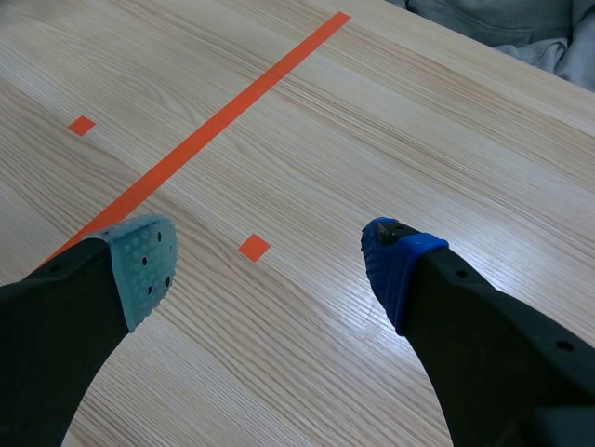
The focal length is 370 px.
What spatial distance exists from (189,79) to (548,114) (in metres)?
0.404

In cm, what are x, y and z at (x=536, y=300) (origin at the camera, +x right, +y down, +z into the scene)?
(19.4, 6.5, 29.8)

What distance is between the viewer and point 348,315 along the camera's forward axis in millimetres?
283

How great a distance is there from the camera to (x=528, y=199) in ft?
1.139

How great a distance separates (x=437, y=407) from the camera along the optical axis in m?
0.253

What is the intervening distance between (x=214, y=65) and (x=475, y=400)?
418 mm

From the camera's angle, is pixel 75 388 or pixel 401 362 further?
pixel 401 362

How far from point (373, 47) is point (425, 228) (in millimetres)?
250

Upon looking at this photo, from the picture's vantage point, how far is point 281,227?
0.316 metres

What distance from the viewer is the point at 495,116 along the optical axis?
0.399m

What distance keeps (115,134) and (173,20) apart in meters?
0.187

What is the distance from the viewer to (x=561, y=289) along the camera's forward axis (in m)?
0.304

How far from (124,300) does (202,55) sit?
0.385 metres

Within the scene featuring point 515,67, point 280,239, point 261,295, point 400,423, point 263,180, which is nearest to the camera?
point 400,423

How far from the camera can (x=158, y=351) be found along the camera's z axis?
0.858 feet

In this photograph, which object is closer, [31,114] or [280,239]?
[280,239]

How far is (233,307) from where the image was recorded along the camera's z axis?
11.02 inches

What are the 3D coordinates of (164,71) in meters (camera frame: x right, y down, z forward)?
(-0.155, -0.167, 0.401)

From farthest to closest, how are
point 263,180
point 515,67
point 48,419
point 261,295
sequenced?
point 515,67 → point 263,180 → point 261,295 → point 48,419

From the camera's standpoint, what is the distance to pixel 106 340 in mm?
98

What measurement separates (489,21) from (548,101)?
0.921 ft

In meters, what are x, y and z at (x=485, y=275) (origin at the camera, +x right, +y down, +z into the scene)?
(0.155, 0.045, 0.306)

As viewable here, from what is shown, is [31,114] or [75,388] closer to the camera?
[75,388]
